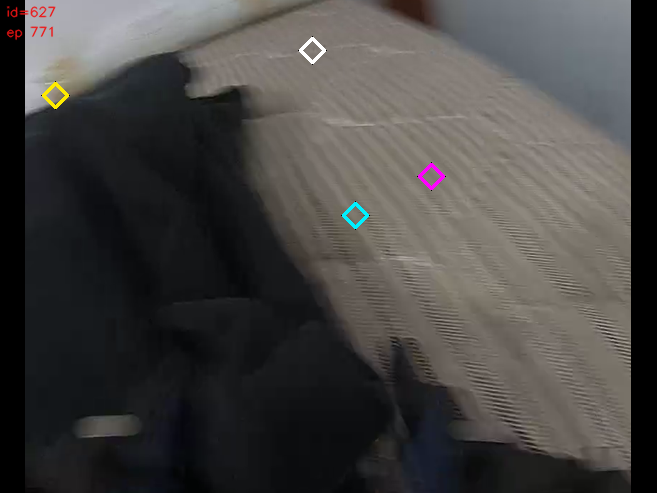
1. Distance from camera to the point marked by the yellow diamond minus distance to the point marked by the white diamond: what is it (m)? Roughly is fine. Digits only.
0.08
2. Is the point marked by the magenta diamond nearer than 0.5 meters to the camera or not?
Yep
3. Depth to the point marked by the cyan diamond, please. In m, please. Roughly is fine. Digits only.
0.19
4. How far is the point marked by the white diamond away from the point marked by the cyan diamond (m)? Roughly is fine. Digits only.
0.21
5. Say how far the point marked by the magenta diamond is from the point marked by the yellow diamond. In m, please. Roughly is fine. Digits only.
0.45
